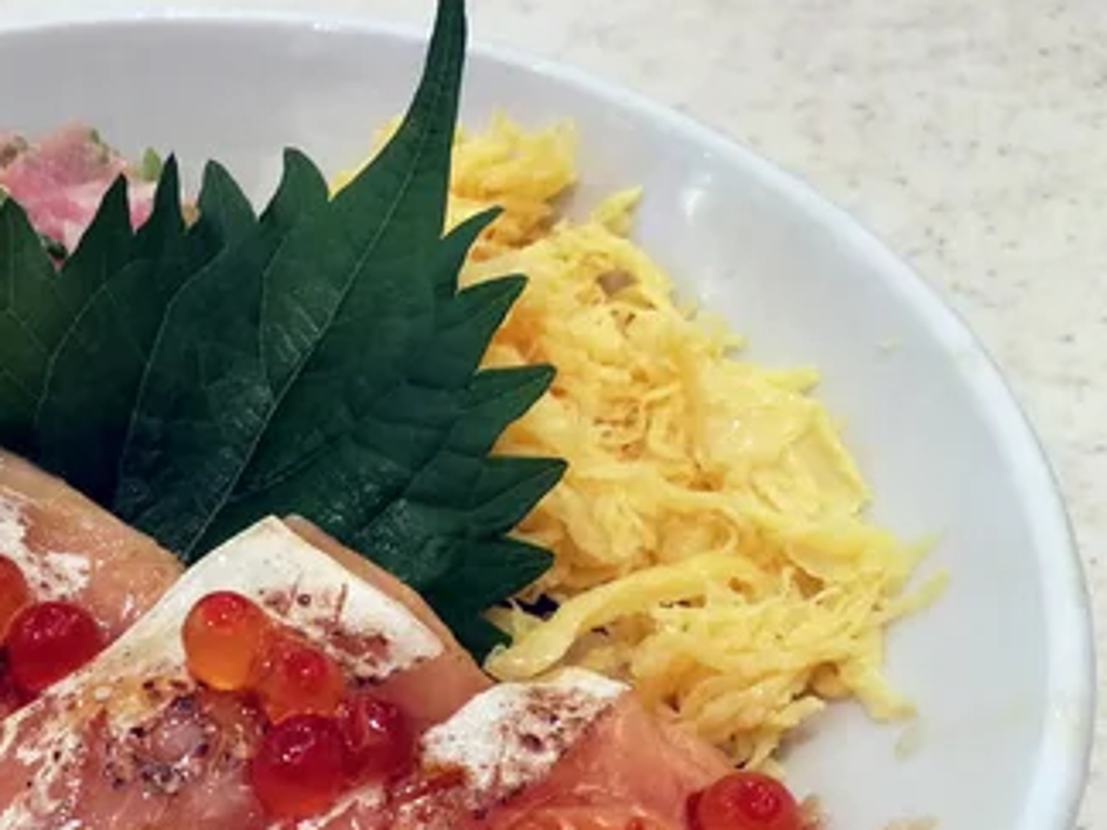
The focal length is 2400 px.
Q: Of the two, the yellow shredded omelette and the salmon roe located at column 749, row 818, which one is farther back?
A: The yellow shredded omelette
